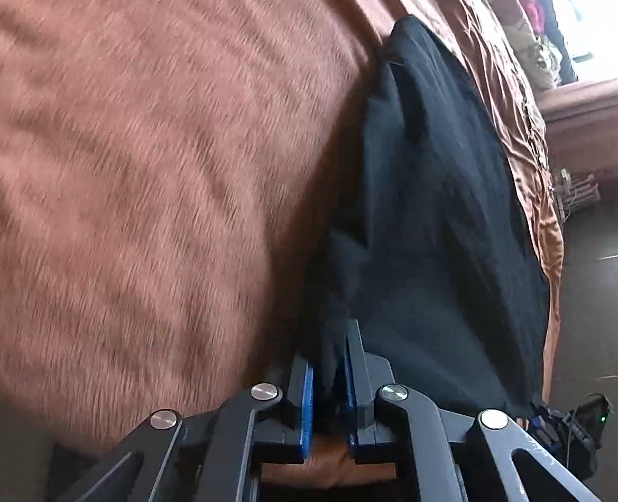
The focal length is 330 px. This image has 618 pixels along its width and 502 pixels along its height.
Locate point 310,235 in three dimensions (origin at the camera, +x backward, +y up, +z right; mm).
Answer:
(-137, 6, 1)

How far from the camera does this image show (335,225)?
0.14m

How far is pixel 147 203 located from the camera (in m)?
0.09

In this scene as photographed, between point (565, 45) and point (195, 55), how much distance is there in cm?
210.1

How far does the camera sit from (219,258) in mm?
105

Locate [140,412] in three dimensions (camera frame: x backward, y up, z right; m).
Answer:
(-0.076, -0.046, -0.049)

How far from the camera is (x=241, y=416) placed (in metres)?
0.07

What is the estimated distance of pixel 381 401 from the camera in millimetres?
74

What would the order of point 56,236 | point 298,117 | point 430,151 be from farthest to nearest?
point 430,151
point 298,117
point 56,236

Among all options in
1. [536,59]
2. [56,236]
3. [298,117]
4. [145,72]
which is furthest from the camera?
[536,59]

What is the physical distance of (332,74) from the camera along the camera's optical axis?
166 millimetres

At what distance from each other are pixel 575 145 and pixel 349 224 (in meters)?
2.01

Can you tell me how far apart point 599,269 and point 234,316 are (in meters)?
2.05

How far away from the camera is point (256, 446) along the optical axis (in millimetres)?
66

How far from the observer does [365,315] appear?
0.14 meters

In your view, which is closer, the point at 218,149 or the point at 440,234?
the point at 218,149

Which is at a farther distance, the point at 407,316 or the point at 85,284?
the point at 407,316

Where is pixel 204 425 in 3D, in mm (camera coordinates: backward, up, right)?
(-70, -43, -26)

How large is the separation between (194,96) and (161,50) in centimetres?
2.4

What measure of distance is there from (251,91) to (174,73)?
0.04 m

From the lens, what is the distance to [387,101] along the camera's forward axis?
16.9cm

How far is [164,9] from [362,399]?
6.07 inches

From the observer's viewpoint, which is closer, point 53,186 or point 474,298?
point 53,186
